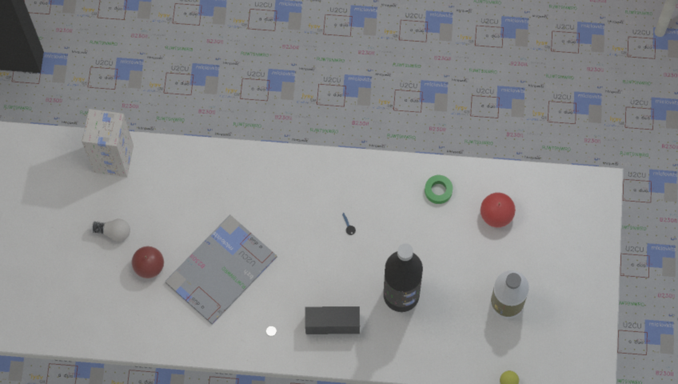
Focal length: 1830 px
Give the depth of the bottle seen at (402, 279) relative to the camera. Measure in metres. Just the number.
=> 3.61
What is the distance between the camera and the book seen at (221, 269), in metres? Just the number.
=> 3.83
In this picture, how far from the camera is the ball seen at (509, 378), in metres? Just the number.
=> 3.71
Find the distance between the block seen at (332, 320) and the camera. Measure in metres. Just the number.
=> 3.74
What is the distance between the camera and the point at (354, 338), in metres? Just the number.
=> 3.78
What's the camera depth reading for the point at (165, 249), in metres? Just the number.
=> 3.85
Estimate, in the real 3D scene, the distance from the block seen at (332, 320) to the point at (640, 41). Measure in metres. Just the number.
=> 1.54
